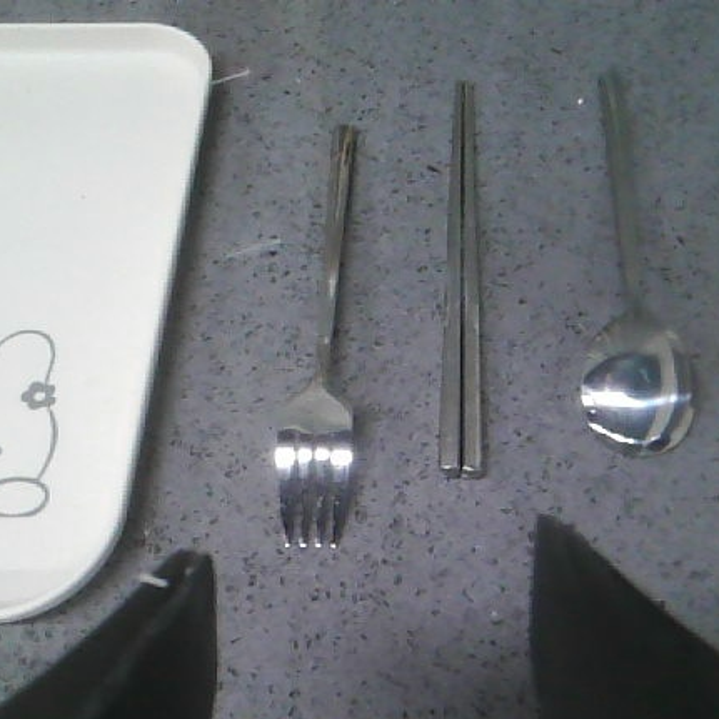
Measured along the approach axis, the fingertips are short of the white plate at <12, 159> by 25 cm.
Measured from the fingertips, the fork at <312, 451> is 15 cm away.
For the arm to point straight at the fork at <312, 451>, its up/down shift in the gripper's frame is 4 cm down.
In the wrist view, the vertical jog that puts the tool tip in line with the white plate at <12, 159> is 4 cm up.
